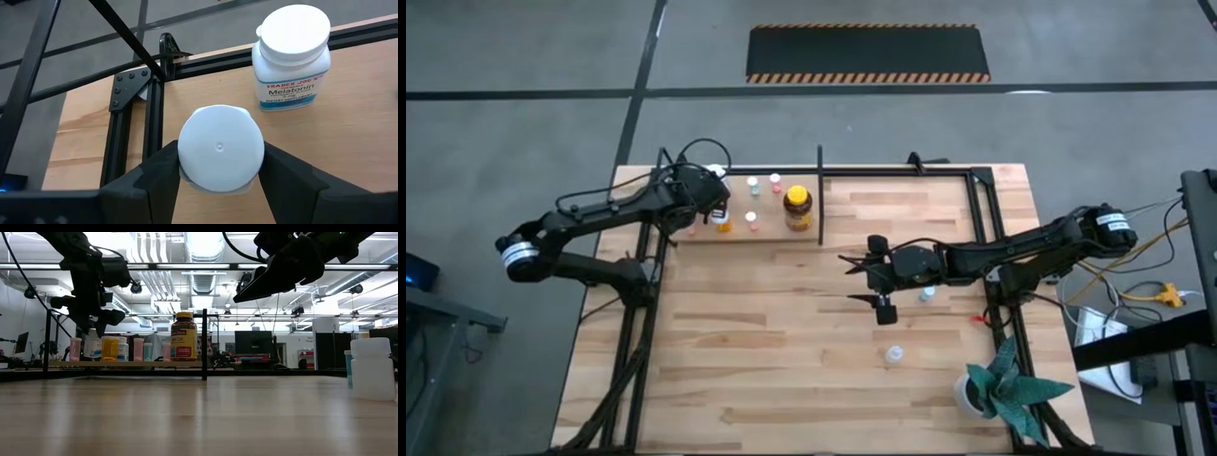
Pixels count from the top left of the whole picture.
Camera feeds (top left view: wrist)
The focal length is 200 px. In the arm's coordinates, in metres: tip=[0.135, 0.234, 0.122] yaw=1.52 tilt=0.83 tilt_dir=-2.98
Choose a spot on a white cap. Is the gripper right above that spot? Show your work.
White cap: pixel (221, 146)
Spot straight below the gripper: (219, 148)
Offset right in the picture ≈ 0.004 m
Offset up in the picture ≈ -0.005 m
Picture right, in the arm's axes = (cos(yaw), sin(yaw)) = (cos(1.52), sin(1.52)) = (0.051, 0.999)
Picture up, in the arm's axes = (-sin(yaw), cos(yaw)) = (-0.999, 0.051)
Move = offset right * picture right + offset up * picture up = 0.004 * (0.051, 0.999) + (-0.005) * (-0.999, 0.051) = (0.005, 0.004) m
Target = tip + move = (0.135, 0.234) + (0.005, 0.004) = (0.140, 0.238) m
Distance to move = sqrt(0.005^2 + 0.004^2) = 0.006 m
Lined up (within 0.02 m)? 0.006 < 0.02, so yes
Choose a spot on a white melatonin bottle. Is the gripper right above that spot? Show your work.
White melatonin bottle: pixel (291, 59)
Spot straight below the gripper: (219, 148)
Offset right in the picture ≈ 0.045 m
Offset up in the picture ≈ 0.051 m
Picture right, in the arm's axes = (cos(yaw), sin(yaw)) = (cos(1.52), sin(1.52)) = (0.051, 0.999)
Picture up, in the arm's axes = (-sin(yaw), cos(yaw)) = (-0.999, 0.051)
Move = offset right * picture right + offset up * picture up = 0.045 * (0.051, 0.999) + 0.051 * (-0.999, 0.051) = (-0.049, 0.048) m
Target = tip + move = (0.135, 0.234) + (-0.049, 0.048) = (0.086, 0.282) m
Distance to move = sqrt((-0.049)^2 + 0.048^2) = 0.069 m
Lined up (within 0.02 m)? 0.069 >= 0.02, so no
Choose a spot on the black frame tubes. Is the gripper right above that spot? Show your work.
Black frame tubes: pixel (134, 43)
Spot straight below the gripper: (219, 148)
Offset right in the picture ≈ -0.073 m
Offset up in the picture ≈ 0.104 m
Picture right, in the arm's axes = (cos(yaw), sin(yaw)) = (cos(1.52), sin(1.52)) = (0.051, 0.999)
Picture up, in the arm's axes = (-sin(yaw), cos(yaw)) = (-0.999, 0.051)
Move = offset right * picture right + offset up * picture up = -0.073 * (0.051, 0.999) + 0.104 * (-0.999, 0.051) = (-0.108, -0.068) m
Target = tip + move = (0.135, 0.234) + (-0.108, -0.068) = (0.027, 0.166) m
Distance to move = sqrt((-0.108)^2 + (-0.068)^2) = 0.128 m
Lined up (within 0.02 m)? 0.128 >= 0.02, so no
